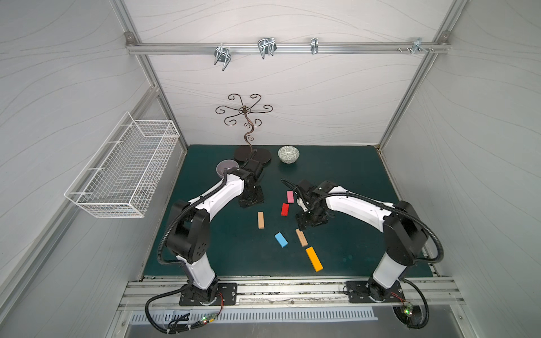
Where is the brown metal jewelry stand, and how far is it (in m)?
(260, 155), 1.179 m
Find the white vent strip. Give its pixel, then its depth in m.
(261, 314), 0.716 m
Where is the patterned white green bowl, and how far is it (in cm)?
(288, 154), 118.9 cm
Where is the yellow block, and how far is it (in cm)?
(317, 266), 80.8 cm
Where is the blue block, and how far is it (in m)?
(281, 240), 0.872 m
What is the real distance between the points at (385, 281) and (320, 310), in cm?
25.4
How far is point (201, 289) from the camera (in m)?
0.628
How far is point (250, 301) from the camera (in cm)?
73.8
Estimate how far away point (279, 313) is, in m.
0.717
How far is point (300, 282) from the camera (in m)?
0.784
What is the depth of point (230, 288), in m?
0.758
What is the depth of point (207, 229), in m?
0.486
